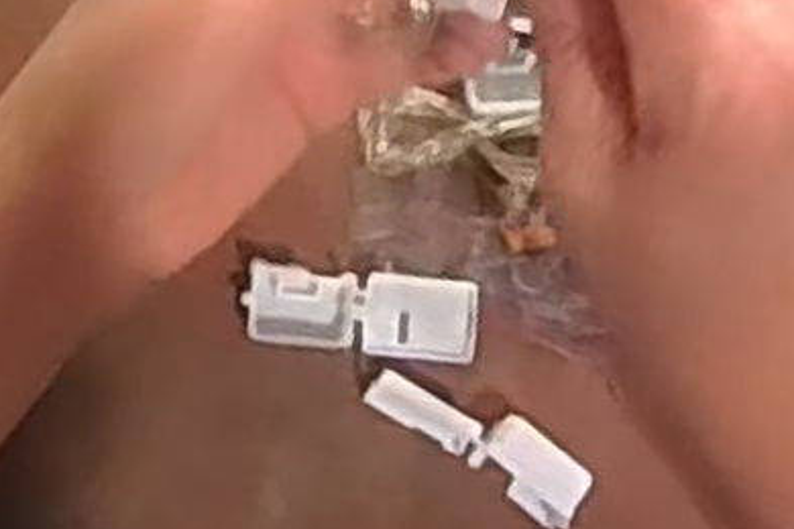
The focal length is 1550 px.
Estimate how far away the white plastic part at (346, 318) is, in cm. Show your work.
Endpoints: (240, 299), (478, 326)
Physical span ≈ 5.9 cm
Span in pixels = √((478 - 240)² + (326 - 299)²) = 240 px
Distance from the camera = focal length · physical span / span in pixels = 1550 · 5.9 / 240 = 38.1 cm
